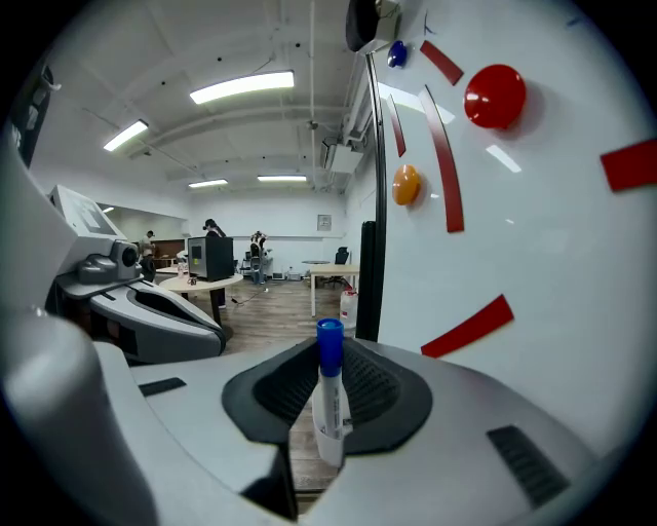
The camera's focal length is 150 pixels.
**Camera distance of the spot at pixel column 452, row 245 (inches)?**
Roughly 2.6 inches from the viewpoint.

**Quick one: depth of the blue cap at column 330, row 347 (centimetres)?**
Roughly 10.3 centimetres from the viewpoint.

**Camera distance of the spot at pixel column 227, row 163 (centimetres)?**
The depth is 327.2 centimetres.

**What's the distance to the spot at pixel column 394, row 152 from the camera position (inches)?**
Approximately 4.6 inches.

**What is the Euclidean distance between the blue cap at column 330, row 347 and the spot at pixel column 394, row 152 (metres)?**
Around 0.171 metres, point to point.

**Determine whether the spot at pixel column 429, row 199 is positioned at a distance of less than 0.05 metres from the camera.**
No

